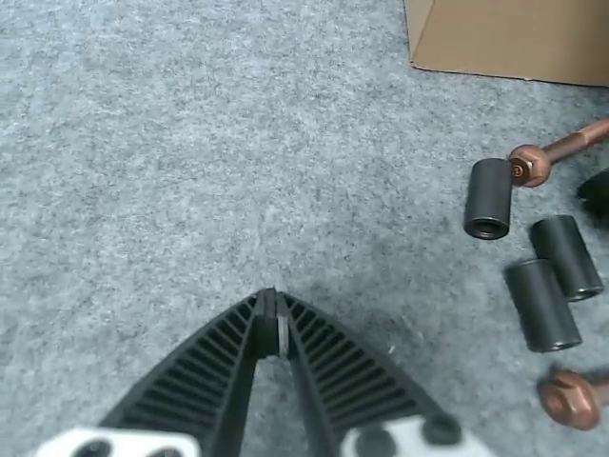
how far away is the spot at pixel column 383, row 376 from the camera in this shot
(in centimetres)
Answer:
9.2 cm.
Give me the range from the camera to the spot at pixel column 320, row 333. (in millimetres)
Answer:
109 mm.
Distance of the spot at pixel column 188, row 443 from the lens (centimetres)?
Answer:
7.4 cm.
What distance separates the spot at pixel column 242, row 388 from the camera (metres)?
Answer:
0.102 m.
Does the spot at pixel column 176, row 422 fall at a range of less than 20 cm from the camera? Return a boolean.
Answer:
True
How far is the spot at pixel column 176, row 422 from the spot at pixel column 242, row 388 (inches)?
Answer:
1.0 in.
